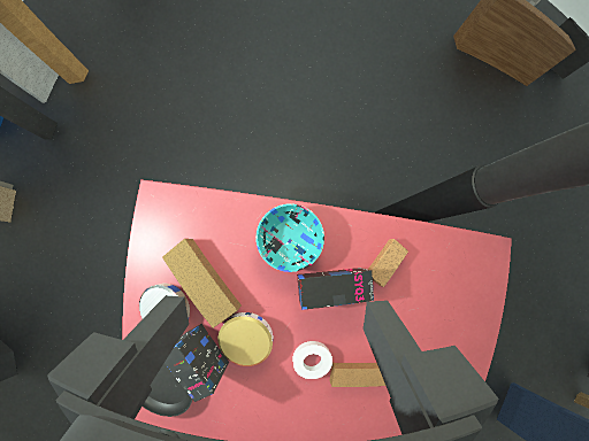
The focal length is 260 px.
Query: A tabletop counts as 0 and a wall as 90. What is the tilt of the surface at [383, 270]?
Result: 0 deg
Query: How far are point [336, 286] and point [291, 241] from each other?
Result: 10.4 cm
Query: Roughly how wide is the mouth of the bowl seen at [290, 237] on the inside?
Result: 9.4 cm
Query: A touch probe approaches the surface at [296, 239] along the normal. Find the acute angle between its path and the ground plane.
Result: 90 deg
